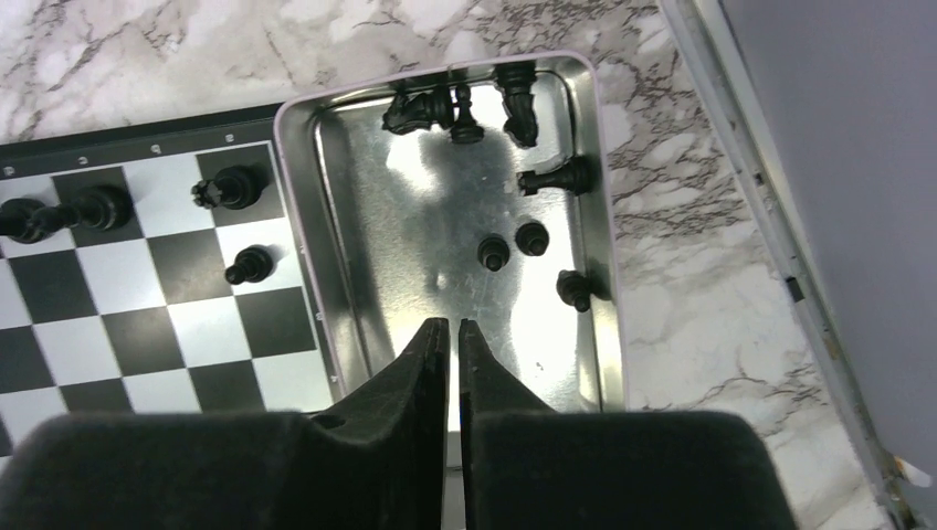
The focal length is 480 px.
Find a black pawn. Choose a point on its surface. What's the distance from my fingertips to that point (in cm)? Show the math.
Where the fingertips would meet: at (454, 328), depth ≈ 14.9 cm
Black pawn: at (252, 267), depth ≈ 20.6 cm
Forward = object depth - fingertip depth = 20.6 - 14.9 = 5.7 cm
Right of the fingertips ≈ -8.9 cm
Down from the fingertips ≈ -1.9 cm
Distance = sqrt(forward^2 + right^2 + down^2) = sqrt(5.7^2 + (-8.9)^2 + (-1.9)^2) = 10.7 cm
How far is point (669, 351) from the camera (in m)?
0.245
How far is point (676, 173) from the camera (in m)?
0.223
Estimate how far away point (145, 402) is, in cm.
22.9
